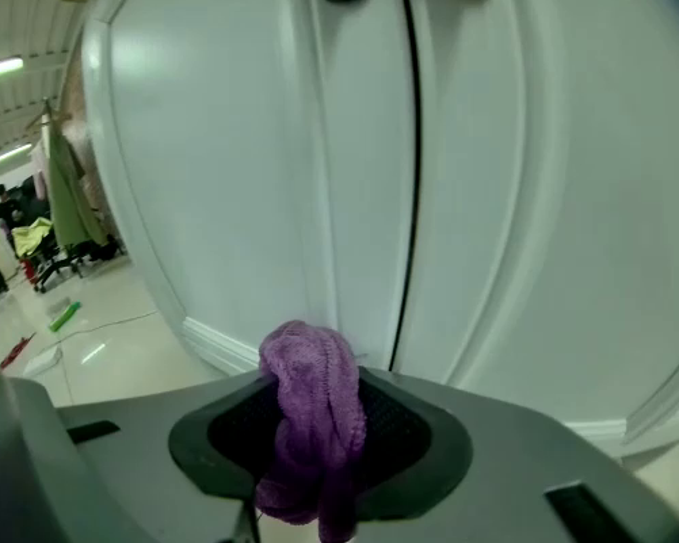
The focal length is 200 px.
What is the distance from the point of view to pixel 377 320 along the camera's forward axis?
96mm

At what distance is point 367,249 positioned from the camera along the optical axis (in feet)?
0.265

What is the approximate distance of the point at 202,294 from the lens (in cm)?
16.0

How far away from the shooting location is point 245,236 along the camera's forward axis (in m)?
0.103

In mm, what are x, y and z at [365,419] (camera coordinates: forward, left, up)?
(78, -12, -64)

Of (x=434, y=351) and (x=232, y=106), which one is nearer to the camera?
(x=232, y=106)

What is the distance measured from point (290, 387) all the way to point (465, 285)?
0.082m

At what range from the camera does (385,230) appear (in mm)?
74

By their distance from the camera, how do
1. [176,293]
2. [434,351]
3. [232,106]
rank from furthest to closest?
[176,293]
[434,351]
[232,106]

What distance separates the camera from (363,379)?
0.272 ft

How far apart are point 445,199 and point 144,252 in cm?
27.0

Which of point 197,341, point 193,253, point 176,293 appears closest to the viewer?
point 193,253

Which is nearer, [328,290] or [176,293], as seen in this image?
[328,290]

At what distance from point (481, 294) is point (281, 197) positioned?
90 mm

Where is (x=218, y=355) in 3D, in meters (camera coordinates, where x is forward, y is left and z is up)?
(0.216, 0.146, -0.104)

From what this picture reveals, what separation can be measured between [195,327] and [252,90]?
245 millimetres

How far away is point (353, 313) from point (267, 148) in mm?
84

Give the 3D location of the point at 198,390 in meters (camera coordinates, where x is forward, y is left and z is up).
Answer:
(0.060, 0.052, -0.045)

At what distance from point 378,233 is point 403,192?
17 mm

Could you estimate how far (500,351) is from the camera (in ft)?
0.262

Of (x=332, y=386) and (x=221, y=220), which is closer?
(x=332, y=386)

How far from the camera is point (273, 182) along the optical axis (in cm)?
8.0

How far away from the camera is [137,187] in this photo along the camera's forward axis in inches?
4.85
